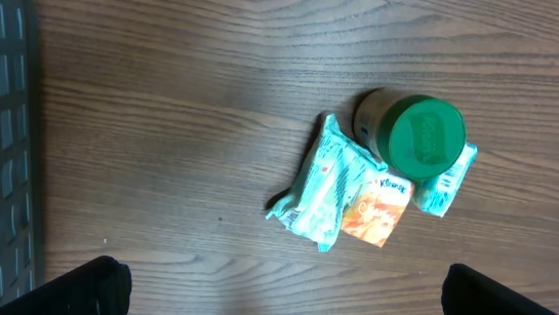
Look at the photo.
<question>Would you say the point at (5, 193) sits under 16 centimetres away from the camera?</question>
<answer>no</answer>
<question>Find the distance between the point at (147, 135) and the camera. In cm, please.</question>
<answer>That's 31.5 centimetres.</answer>
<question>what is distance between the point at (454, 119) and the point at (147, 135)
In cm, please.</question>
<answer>Around 26.7 centimetres, point to point.</answer>
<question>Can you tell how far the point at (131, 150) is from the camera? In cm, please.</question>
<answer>I'd estimate 31.7 centimetres.</answer>
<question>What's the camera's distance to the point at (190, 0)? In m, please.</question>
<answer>Depth: 0.286 metres.</answer>
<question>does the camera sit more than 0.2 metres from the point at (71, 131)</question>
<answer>yes</answer>
